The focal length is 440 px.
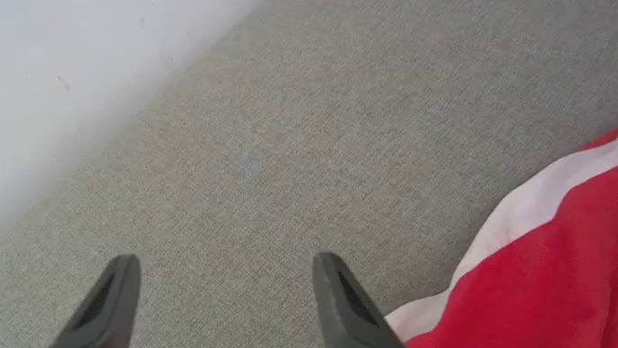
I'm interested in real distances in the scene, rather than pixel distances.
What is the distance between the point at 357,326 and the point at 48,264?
0.309 metres

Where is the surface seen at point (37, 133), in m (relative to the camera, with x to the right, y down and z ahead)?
(-0.281, -0.043, 0.422)

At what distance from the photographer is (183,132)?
369mm

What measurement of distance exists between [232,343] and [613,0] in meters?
0.399

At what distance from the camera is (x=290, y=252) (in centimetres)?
28.5

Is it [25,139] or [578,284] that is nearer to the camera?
[578,284]

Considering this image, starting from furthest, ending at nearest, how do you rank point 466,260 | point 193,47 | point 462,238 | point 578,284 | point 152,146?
point 193,47 > point 152,146 > point 462,238 > point 466,260 > point 578,284

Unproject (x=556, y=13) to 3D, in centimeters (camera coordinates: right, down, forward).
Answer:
(19.6, -12.8, 38.5)

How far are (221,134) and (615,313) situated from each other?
273mm

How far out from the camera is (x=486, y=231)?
0.846ft

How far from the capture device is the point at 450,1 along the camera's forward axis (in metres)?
0.411

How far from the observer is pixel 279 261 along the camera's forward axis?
0.282m

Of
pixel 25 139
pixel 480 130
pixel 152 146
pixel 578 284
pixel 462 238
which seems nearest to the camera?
pixel 578 284

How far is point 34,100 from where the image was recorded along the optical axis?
1.325ft

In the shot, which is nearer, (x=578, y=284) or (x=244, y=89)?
(x=578, y=284)

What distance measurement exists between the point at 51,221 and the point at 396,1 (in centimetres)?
36.1

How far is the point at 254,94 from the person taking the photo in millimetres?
379

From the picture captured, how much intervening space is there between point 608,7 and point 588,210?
229 millimetres

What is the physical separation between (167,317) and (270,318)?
68 mm

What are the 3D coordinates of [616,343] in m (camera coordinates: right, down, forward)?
(0.139, 0.077, 0.212)

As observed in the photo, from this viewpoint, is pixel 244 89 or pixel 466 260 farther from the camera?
pixel 244 89

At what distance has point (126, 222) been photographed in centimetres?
32.0

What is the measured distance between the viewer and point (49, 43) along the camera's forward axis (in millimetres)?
387
